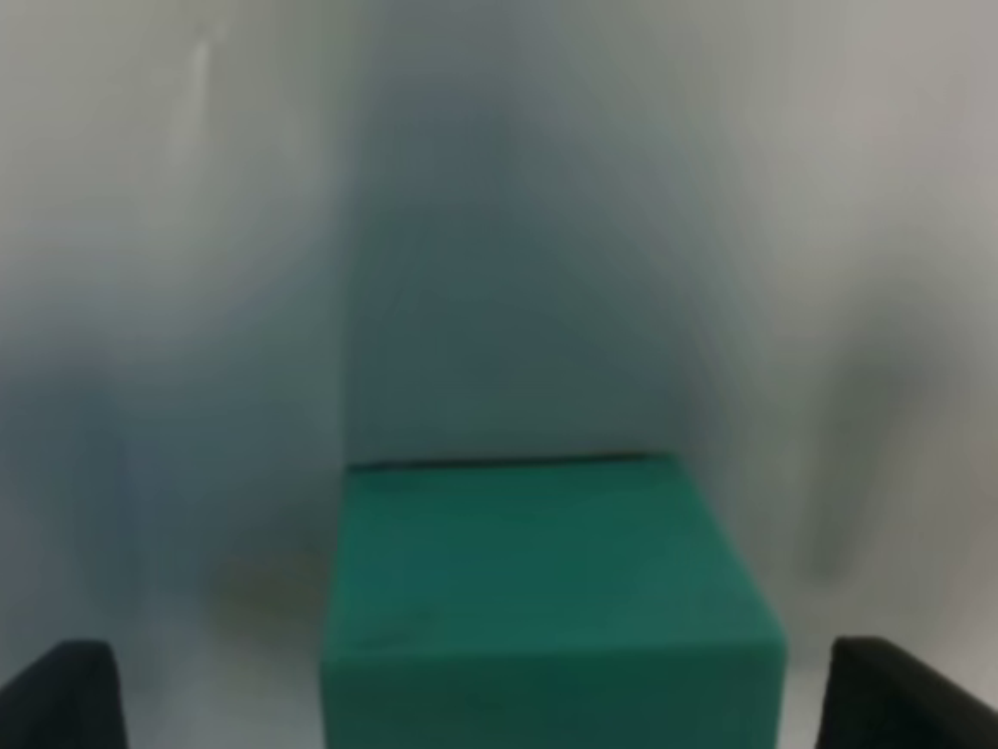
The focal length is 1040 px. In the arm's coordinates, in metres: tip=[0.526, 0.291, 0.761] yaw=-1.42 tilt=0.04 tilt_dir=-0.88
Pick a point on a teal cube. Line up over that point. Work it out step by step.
Teal cube: pixel (542, 637)
Spot straight below the gripper: (485, 674)
Offset right in the image ≈ 0.004 m
Offset up in the image ≈ 0.021 m
Image right, in the arm's axes = (cos(yaw), sin(yaw)) = (cos(-1.42), sin(-1.42)) = (0.150, -0.989)
Image up, in the arm's axes = (-sin(yaw), cos(yaw)) = (0.989, 0.150)
Move = offset right × image right + offset up × image up = 0.004 × (0.150, -0.989) + 0.021 × (0.989, 0.150) = (0.021, -0.001) m
Goal = tip + move = (0.526, 0.291) + (0.021, -0.001) = (0.547, 0.290) m
Length of the move = √(0.021² + (-0.001)²) = 0.021 m
Already lined up (within 0.02 m)? 0.021 ≥ 0.02, so no
